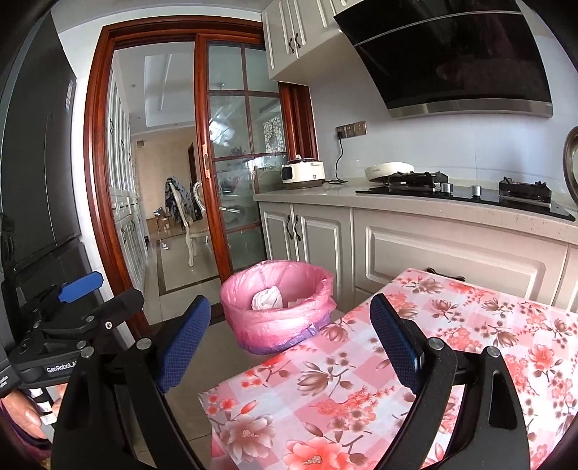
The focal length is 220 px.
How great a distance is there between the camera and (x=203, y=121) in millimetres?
1198

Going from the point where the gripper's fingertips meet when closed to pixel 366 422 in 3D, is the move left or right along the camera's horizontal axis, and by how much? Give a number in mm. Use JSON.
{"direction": "right", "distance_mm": 96}

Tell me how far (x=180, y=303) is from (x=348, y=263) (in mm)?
1525

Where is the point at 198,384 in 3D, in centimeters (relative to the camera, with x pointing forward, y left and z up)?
(87.9, 46.7, -73.3)

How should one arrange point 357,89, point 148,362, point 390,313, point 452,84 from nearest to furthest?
1. point 148,362
2. point 390,313
3. point 452,84
4. point 357,89

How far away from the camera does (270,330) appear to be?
1.223ft

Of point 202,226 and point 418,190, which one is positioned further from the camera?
point 202,226

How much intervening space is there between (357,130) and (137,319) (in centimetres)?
189.4

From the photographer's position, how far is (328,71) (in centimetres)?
118.6

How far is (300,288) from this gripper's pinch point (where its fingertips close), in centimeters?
44.7

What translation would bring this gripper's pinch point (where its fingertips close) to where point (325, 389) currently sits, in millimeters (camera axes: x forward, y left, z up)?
(143, -50, -184)

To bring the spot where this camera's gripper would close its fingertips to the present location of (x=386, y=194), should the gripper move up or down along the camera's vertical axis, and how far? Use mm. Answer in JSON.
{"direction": "up", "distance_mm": 187}

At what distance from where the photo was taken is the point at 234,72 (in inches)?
49.97

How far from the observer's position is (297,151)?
1643mm

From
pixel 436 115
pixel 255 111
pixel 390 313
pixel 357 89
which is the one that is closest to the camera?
pixel 390 313

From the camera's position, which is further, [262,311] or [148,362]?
[262,311]

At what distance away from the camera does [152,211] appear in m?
4.776

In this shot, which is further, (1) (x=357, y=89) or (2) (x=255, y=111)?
(2) (x=255, y=111)

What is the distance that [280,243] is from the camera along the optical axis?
1.302 m

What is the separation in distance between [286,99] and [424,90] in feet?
3.600

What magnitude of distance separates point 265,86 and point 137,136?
4.240 m

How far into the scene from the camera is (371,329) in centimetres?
38.5

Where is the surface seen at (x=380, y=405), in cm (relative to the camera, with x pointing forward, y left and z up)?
(22.3, -12.1, -22.6)

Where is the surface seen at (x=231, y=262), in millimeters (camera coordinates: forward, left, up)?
(1533, 419, -165)

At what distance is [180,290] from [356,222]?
1.839 metres

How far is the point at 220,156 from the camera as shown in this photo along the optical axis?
1.376m

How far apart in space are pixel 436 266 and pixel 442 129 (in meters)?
0.756
